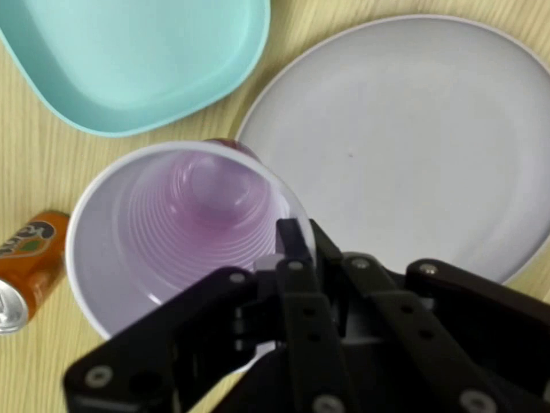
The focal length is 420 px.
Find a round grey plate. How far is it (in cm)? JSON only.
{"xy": [410, 144], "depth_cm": 32.9}
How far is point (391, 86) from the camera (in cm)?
31.3
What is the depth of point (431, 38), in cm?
29.7
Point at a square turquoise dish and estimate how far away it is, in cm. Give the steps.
Pixel: (129, 63)
Edges: (20, 68), (252, 68)
Apparent size = 252 - 20 = 232 px
Actual size ≈ 16.5 cm
Depth = focal length · actual size / apparent size = 420 · 16.5 / 232 = 29.9 cm
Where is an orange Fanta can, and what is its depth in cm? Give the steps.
Pixel: (19, 270)
Edges: (0, 247), (46, 298)
Apparent size = √((46 - 0)² + (298 - 247)²) = 69 px
Actual size ≈ 5.4 cm
Depth = focal length · actual size / apparent size = 420 · 5.4 / 69 = 32.9 cm
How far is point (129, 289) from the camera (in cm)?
19.2
